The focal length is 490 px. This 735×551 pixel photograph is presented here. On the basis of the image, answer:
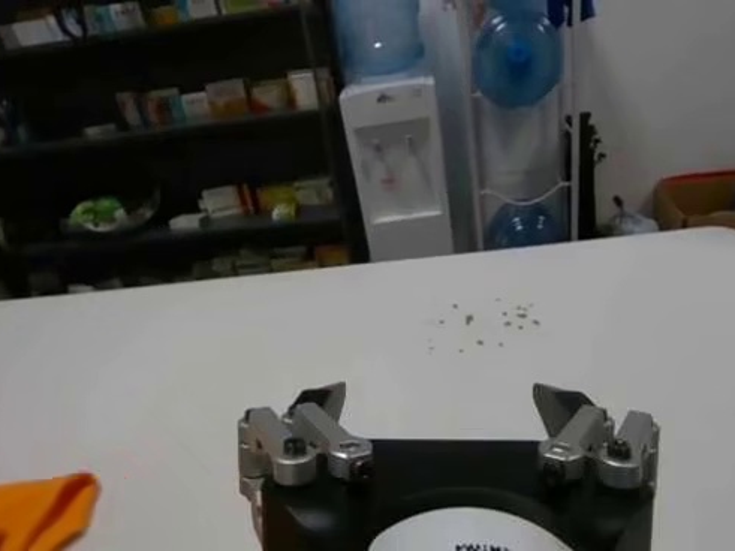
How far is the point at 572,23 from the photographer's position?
1.353 meters

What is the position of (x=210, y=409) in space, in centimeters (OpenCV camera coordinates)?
(-14.7, 12.6, 47.7)

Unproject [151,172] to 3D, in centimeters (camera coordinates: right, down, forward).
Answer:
(-88.8, -42.4, 213.7)

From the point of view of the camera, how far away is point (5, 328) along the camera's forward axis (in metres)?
0.708

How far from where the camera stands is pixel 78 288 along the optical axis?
2234 mm

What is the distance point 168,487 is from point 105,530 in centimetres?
4.8

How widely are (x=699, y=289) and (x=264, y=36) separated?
177.8cm

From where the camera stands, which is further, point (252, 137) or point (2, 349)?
point (252, 137)

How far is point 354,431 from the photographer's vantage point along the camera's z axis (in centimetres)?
41.4

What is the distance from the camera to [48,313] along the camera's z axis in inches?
28.53

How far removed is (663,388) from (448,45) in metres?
1.647

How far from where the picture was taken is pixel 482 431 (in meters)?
0.383

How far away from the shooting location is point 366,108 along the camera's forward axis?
1525 mm

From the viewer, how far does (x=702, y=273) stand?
19.65 inches

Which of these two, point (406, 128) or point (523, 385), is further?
point (406, 128)

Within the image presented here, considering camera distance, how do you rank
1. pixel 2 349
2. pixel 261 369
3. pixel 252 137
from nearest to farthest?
1. pixel 261 369
2. pixel 2 349
3. pixel 252 137

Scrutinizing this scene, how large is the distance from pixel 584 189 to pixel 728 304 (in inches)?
58.20
